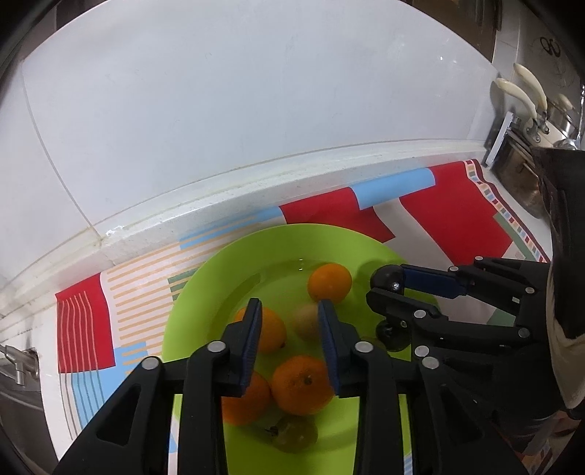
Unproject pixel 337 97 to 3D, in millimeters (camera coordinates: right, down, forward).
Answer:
(44, -140, 171)

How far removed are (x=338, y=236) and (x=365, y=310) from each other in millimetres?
69

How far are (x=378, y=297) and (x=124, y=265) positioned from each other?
228 millimetres

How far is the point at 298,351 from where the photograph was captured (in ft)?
0.499

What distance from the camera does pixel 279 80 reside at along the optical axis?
0.142m

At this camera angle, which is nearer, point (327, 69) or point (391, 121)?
point (327, 69)

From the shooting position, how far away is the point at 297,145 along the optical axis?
20.0 cm

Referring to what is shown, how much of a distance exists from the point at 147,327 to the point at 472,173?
547mm

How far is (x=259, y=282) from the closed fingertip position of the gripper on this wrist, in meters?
0.057

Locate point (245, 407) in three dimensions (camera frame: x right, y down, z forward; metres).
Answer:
(-0.025, 0.091, 0.102)

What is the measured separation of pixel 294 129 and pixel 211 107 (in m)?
0.079

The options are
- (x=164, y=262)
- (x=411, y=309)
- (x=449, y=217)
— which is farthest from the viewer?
(x=449, y=217)

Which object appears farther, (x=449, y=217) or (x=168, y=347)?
(x=449, y=217)

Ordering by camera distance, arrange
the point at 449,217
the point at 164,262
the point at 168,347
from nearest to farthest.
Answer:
1. the point at 168,347
2. the point at 164,262
3. the point at 449,217

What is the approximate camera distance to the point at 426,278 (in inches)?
5.36

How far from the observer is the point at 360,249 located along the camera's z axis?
191 mm

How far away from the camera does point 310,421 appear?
11.0 centimetres

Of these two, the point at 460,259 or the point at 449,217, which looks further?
the point at 449,217

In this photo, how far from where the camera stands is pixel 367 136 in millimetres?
222

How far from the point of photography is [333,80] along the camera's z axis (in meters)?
0.156

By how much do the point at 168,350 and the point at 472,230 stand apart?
364 millimetres

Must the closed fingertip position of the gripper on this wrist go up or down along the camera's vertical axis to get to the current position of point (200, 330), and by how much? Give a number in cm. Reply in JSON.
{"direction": "down", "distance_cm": 2.7}

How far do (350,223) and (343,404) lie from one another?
0.171 m

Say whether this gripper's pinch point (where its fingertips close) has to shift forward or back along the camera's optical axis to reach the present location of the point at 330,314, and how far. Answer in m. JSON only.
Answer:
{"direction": "back", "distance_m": 0.030}

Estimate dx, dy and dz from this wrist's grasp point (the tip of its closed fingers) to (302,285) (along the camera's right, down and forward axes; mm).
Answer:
(11, -3, 53)

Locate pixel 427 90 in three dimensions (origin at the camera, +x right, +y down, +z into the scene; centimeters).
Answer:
(17.4, -19.9, 19.0)

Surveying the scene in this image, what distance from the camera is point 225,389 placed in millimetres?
67
